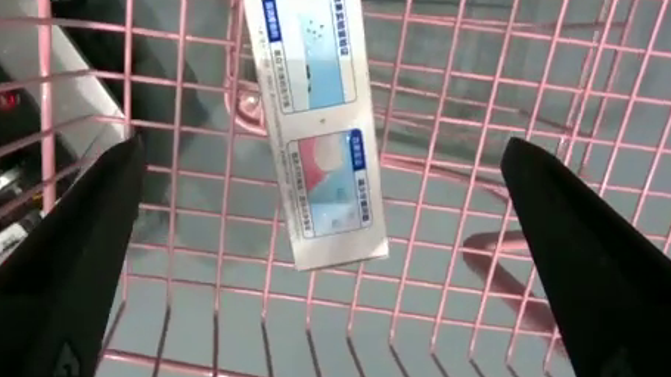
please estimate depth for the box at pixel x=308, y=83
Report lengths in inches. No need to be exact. I'd say 7 in.
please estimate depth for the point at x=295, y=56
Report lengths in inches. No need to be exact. I'd say 7 in.
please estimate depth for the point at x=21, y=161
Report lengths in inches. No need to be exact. I'd say 27 in.
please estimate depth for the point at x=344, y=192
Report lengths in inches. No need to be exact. I'd say 8 in.
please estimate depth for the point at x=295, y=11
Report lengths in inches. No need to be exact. I'd say 7 in.
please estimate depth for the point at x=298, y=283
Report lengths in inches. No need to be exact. I'd say 34 in.
